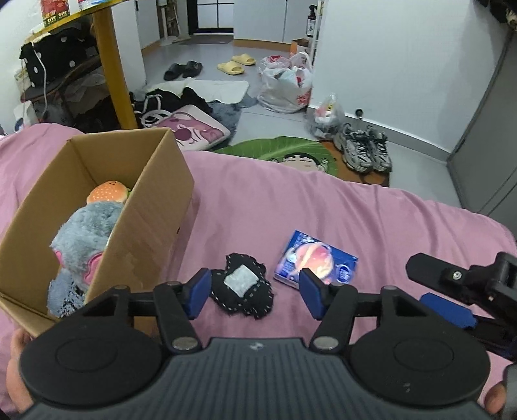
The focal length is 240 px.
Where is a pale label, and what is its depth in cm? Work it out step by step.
Pixel: (242, 288)
Endpoints: (231, 289), (250, 270)
Size in the image = √((250 − 231)² + (289 − 270)²) = 27 px
Physical size ≈ 2.3 cm
Distance from the camera = focal length × physical size / size in the image = 240 × 2.3 / 27 = 20.4 cm
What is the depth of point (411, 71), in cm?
78.3
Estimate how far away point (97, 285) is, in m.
0.11
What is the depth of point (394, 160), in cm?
102.6
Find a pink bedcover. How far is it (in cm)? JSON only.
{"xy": [323, 210], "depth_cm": 26.7}
